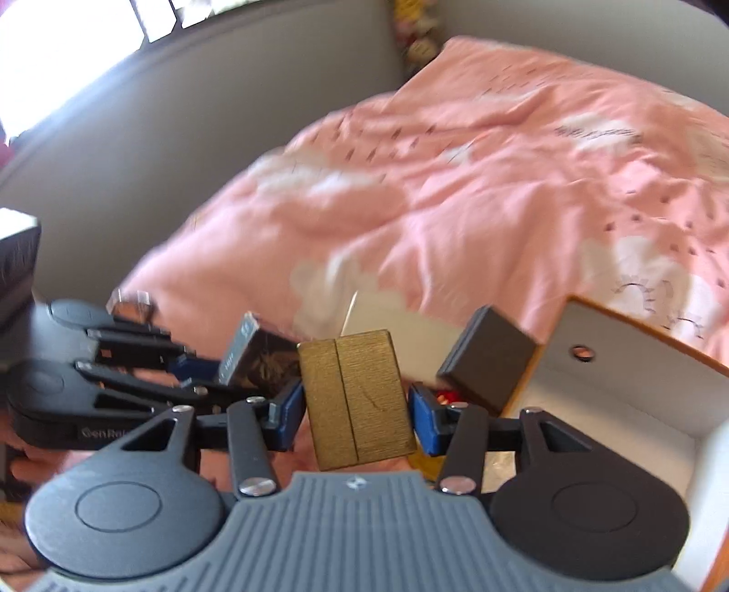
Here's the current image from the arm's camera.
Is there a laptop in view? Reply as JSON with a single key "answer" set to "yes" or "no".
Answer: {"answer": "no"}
Tell me the distance between the camera and the gold-brown box at [358, 400].
Answer: around 5.1 in
Any idea how far the gold-brown box at [358, 400] is from the dark grey box at [487, 359]?
Answer: around 7.0 in
How far away from the viewer does the dark grey box at [487, 359] sit?
Answer: around 10.7 in
Determine whether point [433, 224] or the grey headboard at [158, 150] is closer to the camera.
Answer: point [433, 224]
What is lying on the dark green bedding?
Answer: The bedding is pink rather than dark green, and there are several small boxes on it.
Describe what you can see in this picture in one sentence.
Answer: A gripper with blue finger pads holds a gold-brown box above a bed with pink patterned bedding, with a second gripper on the left, other small boxes behind and an open white-lined container on the right.
